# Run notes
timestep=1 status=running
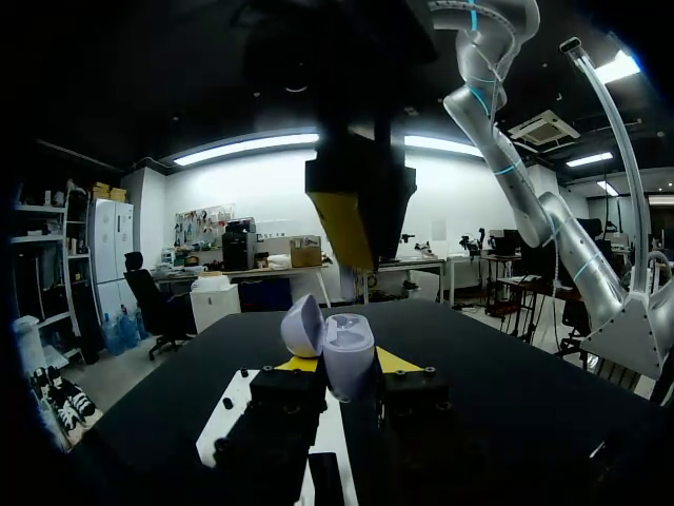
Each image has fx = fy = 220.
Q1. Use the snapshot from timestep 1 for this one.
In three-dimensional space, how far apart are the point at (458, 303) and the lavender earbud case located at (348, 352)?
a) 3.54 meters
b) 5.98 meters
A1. a

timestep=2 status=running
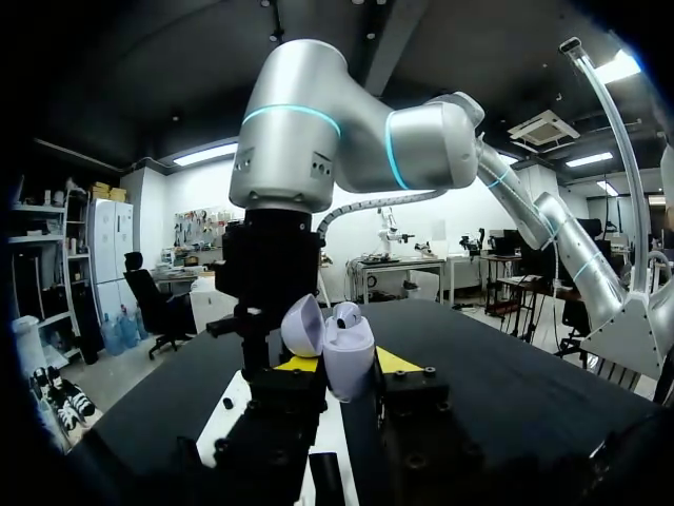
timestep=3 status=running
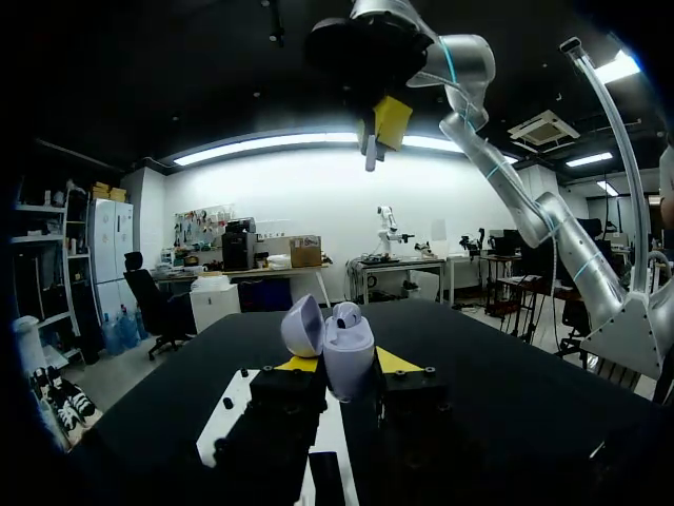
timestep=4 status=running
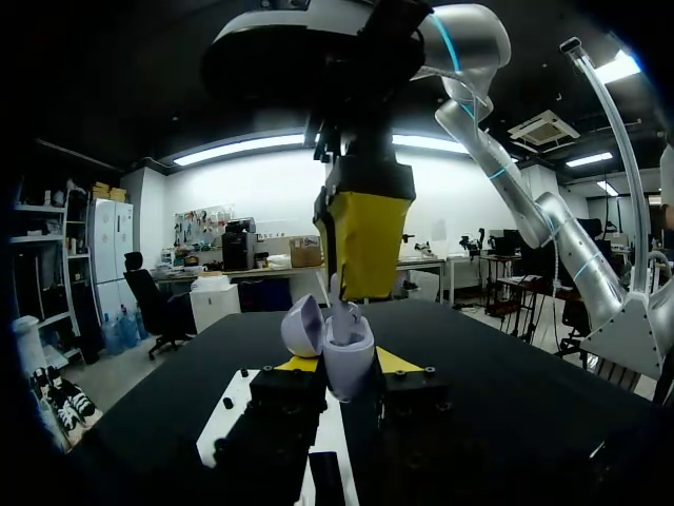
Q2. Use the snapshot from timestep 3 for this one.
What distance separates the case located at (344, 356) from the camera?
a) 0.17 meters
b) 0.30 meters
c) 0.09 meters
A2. c

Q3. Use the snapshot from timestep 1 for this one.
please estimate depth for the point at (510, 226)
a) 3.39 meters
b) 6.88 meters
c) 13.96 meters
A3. a

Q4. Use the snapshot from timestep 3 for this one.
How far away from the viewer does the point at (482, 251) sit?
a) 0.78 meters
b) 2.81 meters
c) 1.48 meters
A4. b

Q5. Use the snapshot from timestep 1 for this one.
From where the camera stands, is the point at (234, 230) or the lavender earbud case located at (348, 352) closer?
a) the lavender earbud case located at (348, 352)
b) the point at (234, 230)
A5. a

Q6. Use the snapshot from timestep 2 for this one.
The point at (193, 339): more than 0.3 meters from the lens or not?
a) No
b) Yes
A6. b

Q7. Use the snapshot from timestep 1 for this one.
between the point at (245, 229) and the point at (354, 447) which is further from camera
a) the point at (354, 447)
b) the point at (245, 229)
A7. b

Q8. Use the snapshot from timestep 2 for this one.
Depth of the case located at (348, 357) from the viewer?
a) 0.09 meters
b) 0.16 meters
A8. a

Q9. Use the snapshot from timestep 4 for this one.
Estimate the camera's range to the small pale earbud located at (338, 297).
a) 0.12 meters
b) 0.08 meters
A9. b

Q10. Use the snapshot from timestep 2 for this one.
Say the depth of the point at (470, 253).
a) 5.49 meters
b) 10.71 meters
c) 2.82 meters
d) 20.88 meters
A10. c

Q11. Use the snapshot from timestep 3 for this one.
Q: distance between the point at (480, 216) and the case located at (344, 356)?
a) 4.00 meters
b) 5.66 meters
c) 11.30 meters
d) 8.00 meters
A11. a

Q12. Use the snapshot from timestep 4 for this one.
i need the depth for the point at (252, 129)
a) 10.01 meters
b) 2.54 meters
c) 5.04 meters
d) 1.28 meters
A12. b

